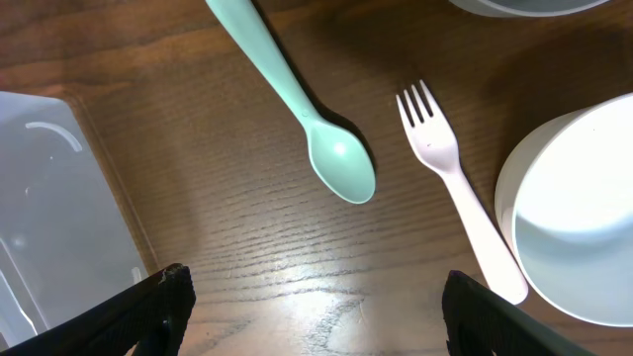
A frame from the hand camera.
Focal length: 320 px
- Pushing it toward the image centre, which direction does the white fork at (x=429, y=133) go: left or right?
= left
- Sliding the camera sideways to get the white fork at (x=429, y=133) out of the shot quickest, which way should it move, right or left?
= left
